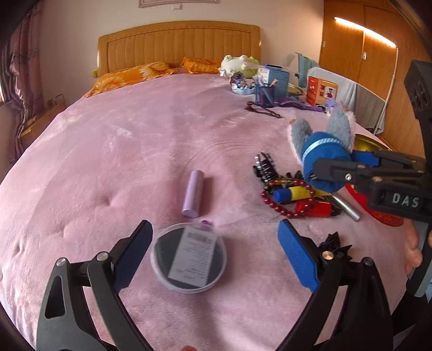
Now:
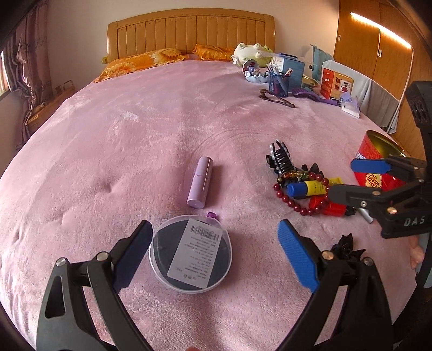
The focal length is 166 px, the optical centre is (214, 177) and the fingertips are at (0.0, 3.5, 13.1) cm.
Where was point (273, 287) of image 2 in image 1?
[266, 283]
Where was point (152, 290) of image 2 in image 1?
[156, 292]
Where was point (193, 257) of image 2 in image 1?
[191, 259]
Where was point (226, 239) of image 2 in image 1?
[220, 243]
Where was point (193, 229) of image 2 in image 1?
[190, 235]
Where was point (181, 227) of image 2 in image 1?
[178, 234]
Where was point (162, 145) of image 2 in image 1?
[156, 160]
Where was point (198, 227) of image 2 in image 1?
[194, 233]
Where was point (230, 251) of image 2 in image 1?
[224, 253]
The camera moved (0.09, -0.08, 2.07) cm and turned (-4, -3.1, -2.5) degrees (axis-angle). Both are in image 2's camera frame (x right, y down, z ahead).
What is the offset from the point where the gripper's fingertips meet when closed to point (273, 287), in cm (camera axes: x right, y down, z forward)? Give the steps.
Match in image 1: (266, 283)
Lens distortion: too large to triangulate
Depth ~ 12.3 cm
Right of the camera ~ 5.5 cm
Down from the camera ~ 10.3 cm
Offset = (right, down, depth) - fingertips = (5.5, 10.3, 12.3) - (0.0, 3.5, 13.1) = (5.5, 6.8, -0.8) cm
If I closed now, would that point be between the fingertips? no
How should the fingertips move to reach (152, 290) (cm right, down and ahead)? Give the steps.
Match in image 1: (156, 292)
Lens distortion: noticeable, but triangulation still works here
Without the rotation = (156, 292) rotated by (4, 3.1, 2.5) degrees = (164, 272)
Parallax in y = 272 - 290 = -18 px
Pixels from centre = 272 - 177 = 95 px
Depth = (focal length * move down - pixels from centre * move ahead) / parallax = (166 * (-0.08) - 95 * 2.07) / (-18) = (-13.28 - 196.65) / (-18) = -209.93 / (-18) = 11.7 cm
Right of the camera ~ -5.6 cm
Down from the camera ~ 10.2 cm
Offset = (right, down, depth) - fingertips = (-5.6, 10.2, 11.7) - (0.0, 3.5, 13.1) = (-5.6, 6.7, -1.4) cm
If I closed now, would that point be between the fingertips? no
